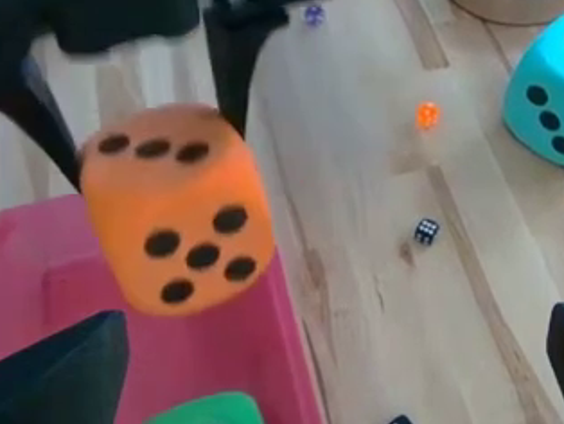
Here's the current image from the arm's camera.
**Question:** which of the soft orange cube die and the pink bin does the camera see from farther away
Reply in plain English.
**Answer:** Comparing the soft orange cube die with the pink bin, the object at greater depth is the pink bin.

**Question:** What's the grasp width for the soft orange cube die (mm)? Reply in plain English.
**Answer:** To grasp the soft orange cube die, the gripper must open about 77 mm.

